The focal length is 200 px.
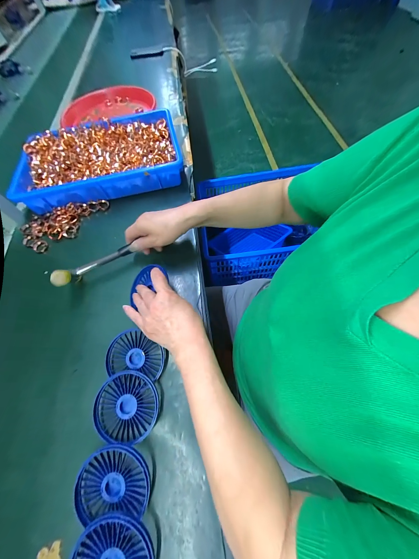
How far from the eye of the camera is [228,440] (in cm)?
19.8

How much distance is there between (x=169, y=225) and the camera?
30.9 centimetres

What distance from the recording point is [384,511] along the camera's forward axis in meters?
0.141

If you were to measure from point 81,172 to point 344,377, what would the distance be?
1.968 feet

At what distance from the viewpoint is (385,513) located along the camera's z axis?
139mm

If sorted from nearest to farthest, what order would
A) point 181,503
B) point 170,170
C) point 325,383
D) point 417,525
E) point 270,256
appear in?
point 417,525 → point 325,383 → point 181,503 → point 170,170 → point 270,256

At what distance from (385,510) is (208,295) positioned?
19.69 inches

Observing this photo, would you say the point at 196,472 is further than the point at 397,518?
Yes

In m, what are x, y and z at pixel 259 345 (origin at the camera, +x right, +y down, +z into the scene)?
(0.077, 0.102, 0.304)

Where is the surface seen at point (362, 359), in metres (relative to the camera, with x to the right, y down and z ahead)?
(0.124, 0.065, 0.158)

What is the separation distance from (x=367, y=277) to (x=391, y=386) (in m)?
0.085

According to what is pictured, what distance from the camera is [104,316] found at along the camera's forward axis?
1.147ft

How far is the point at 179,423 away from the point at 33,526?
19.6 centimetres

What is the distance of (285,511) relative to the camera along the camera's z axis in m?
0.171

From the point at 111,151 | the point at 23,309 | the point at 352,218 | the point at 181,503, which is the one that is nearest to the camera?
the point at 352,218

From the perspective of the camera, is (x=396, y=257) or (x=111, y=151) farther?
(x=111, y=151)

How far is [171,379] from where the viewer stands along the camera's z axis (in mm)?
292

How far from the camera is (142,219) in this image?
32.1 centimetres

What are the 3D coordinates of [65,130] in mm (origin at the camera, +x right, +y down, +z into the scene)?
(-346, -356, 467)

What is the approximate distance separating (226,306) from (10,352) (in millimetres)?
434

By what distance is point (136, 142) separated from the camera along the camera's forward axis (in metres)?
0.490

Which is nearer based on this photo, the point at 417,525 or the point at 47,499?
the point at 417,525

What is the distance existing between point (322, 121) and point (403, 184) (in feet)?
7.187
